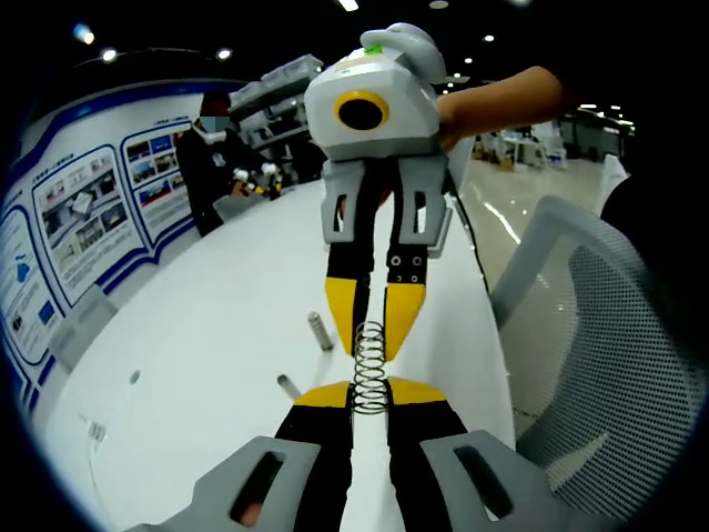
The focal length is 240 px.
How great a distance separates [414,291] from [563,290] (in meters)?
0.221

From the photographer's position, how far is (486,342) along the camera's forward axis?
0.764 feet

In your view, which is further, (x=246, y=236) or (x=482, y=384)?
(x=246, y=236)

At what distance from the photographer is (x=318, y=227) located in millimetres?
698

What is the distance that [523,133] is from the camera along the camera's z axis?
343.4 centimetres

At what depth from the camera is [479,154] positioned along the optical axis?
4792 millimetres

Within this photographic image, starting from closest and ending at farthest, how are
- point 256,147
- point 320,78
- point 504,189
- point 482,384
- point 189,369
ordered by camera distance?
1. point 320,78
2. point 482,384
3. point 189,369
4. point 256,147
5. point 504,189

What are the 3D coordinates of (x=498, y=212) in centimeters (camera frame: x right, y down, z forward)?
(180.3, -68.1, 250.1)

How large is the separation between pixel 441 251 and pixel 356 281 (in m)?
0.052

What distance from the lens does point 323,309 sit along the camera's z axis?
35.7 centimetres

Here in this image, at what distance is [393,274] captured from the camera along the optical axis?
0.422 feet

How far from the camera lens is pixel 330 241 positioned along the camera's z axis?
5.74 inches

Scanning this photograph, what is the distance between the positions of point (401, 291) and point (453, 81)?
6.382 meters

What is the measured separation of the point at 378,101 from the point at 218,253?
2.685 ft

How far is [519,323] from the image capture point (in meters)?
0.254

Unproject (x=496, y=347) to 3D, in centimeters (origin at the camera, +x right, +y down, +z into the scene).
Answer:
(16.3, 9.3, 22.3)

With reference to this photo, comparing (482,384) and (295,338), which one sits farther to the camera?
(295,338)

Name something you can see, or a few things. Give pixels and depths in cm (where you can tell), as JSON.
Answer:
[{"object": "upright pin", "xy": [322, 330], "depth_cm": 26.9}, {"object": "mesh chair", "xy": [600, 332]}]
